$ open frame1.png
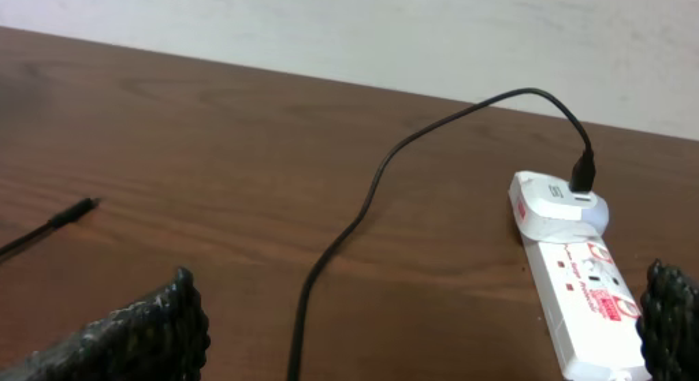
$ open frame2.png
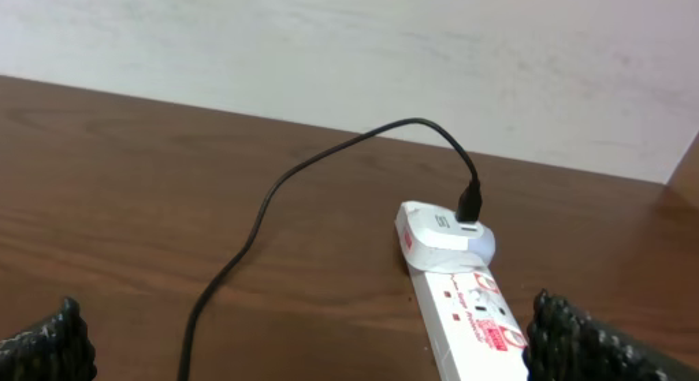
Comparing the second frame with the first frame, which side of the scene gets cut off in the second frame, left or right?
Left

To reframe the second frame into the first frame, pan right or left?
Left

